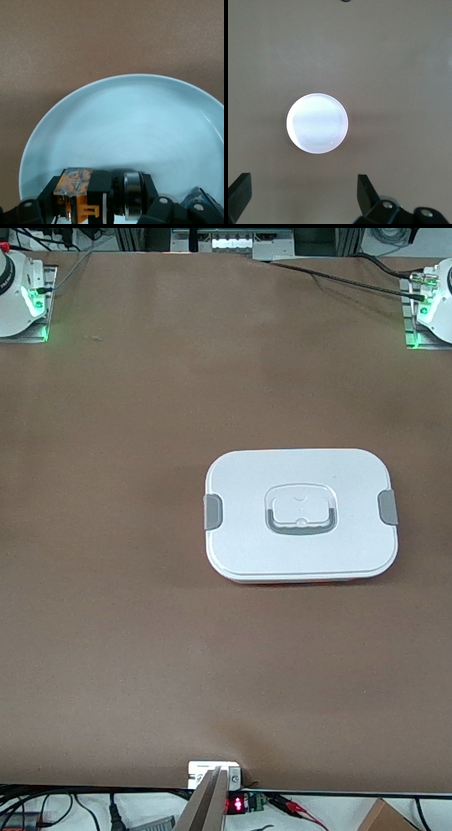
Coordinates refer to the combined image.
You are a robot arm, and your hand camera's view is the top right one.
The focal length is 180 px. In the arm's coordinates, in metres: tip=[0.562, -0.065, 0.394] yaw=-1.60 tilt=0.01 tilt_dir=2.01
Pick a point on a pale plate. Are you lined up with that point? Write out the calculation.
Pale plate: pixel (316, 122)
Going straight down, the gripper lands at: (313, 117)
Error right in the image ≈ 0.008 m
Error up in the image ≈ -0.017 m
Image right, in the arm's axes = (cos(yaw), sin(yaw)) = (cos(-1.60), sin(-1.60)) = (-0.029, -1.000)
Image up, in the arm's axes = (-sin(yaw), cos(yaw)) = (1.000, -0.029)
Move = error right × image right + error up × image up = 0.008 × (-0.029, -1.000) + (-0.017) × (1.000, -0.029) = (-0.017, -0.008) m
New position = tip + move = (0.562, -0.065) + (-0.017, -0.008) = (0.545, -0.073) m
Length of the move = √((-0.017)² + (-0.008)²) = 0.019 m
Lined up (within 0.02 m)? 0.019 < 0.02, so yes
